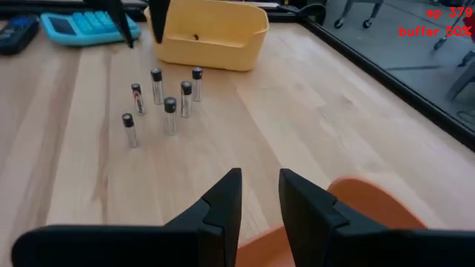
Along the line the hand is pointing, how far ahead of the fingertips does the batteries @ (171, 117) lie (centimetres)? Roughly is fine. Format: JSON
{"result_cm": 17}
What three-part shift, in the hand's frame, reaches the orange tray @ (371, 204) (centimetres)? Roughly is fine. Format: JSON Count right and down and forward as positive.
{"right_cm": 9, "down_cm": 5, "forward_cm": 5}
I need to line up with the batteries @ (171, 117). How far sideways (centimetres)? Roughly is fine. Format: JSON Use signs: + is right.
{"right_cm": -9}
